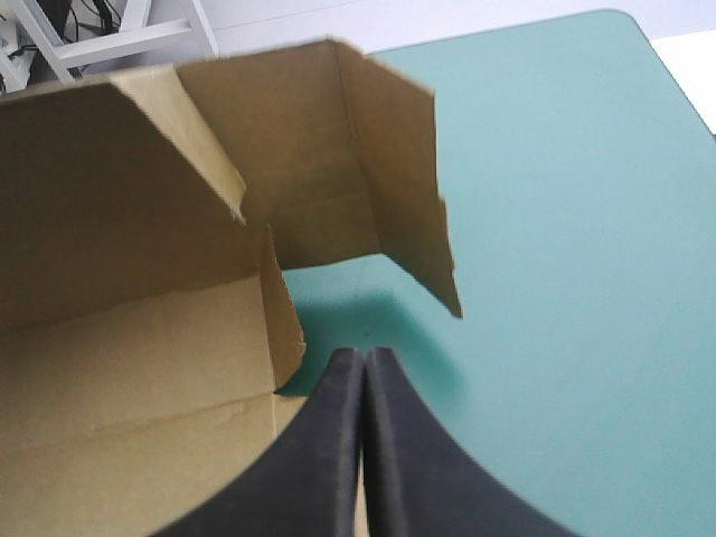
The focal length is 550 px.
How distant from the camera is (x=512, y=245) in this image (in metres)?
0.459

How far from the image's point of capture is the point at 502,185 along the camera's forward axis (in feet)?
1.641

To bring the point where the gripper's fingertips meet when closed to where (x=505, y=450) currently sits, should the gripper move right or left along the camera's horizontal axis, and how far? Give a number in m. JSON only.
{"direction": "right", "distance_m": 0.096}

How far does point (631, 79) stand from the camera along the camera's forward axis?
55.6 cm

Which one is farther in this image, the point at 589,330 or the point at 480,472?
the point at 589,330

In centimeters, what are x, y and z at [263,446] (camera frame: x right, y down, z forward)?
(-6.5, 14.2, 38.7)

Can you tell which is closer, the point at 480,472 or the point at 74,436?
the point at 480,472

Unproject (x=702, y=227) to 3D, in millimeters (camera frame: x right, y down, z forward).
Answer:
(274, -12, 443)

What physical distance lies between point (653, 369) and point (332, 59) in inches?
11.69

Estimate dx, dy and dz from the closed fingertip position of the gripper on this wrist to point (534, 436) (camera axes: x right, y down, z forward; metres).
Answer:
(0.115, 0.096, 0.244)

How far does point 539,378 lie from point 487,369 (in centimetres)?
3.6

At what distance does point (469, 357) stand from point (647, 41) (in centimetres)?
41.0

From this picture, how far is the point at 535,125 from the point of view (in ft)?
1.765

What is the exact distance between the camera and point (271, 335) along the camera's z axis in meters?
0.438

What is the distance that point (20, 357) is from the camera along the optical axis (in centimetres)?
44.4

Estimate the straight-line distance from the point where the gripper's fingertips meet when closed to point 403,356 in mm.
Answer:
300

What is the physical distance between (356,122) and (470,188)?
0.192 meters

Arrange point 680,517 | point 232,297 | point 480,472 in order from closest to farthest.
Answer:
1. point 480,472
2. point 680,517
3. point 232,297

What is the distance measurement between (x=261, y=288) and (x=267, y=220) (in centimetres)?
7.9

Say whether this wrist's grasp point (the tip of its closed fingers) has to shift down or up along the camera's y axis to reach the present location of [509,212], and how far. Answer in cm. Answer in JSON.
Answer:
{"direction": "up", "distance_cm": 5.9}

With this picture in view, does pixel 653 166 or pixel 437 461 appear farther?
pixel 653 166

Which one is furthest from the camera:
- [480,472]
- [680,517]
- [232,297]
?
[232,297]

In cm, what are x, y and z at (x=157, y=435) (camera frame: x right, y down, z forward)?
(-14.3, 13.8, 39.8)

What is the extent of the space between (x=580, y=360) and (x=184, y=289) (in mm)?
314

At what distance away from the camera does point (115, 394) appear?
421 millimetres

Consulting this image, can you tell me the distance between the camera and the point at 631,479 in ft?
1.125

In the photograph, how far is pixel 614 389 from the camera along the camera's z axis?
14.84 inches
